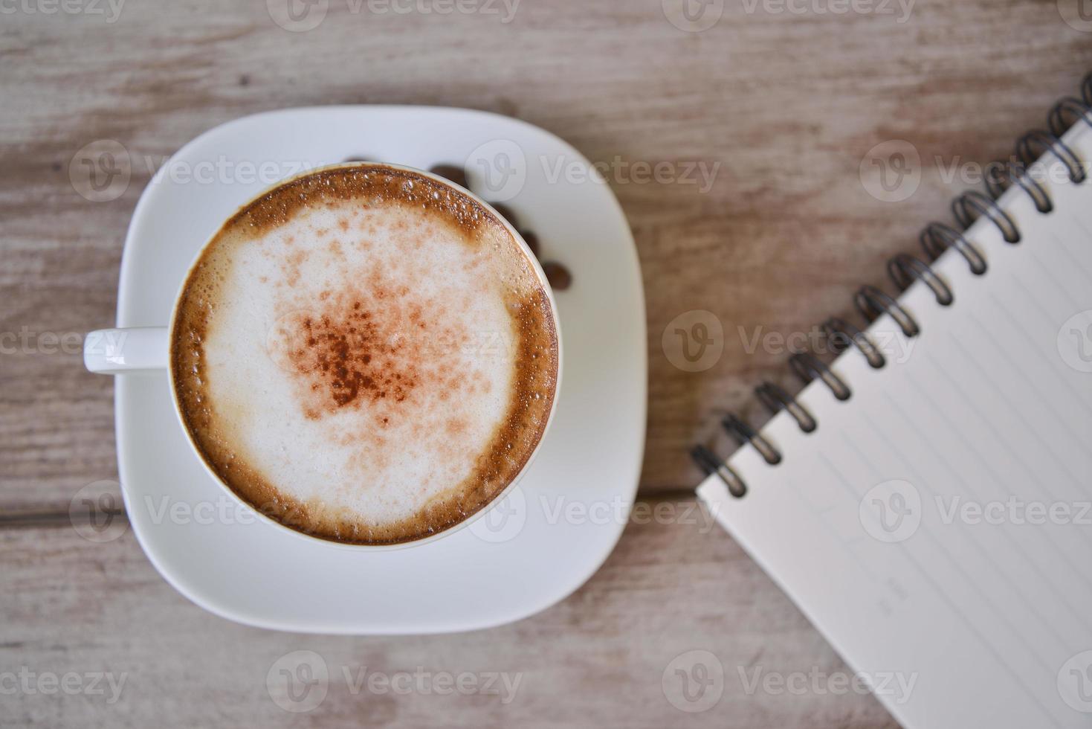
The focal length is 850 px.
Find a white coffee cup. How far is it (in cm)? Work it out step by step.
Position in the image: (158, 358)
Edges: (83, 355), (558, 372)
Span in pixels = sqrt((558 - 83)^2 + (372 - 355)^2) = 475 px
Physical span: about 11.9 cm
Distance = focal length * physical span / span in pixels = 850 * 11.9 / 475 = 21.3 cm
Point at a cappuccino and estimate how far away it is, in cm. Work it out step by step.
Position in the image: (363, 354)
Edges: (177, 312), (551, 397)
Span in pixels = sqrt((551 - 177)^2 + (397 - 312)^2) = 384 px
Physical span: about 10.0 cm
Distance = focal length * physical span / span in pixels = 850 * 10.0 / 384 = 22.1 cm
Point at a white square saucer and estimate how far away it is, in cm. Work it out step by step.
Position in the image: (479, 552)
Edges: (299, 631), (505, 119)
Span in pixels = sqrt((505 - 299)^2 + (631 - 119)^2) = 552 px
Physical span: about 16.5 cm
Distance = focal length * physical span / span in pixels = 850 * 16.5 / 552 = 25.4 cm
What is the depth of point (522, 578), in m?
0.26
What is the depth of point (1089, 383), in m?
0.27
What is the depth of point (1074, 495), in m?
0.27
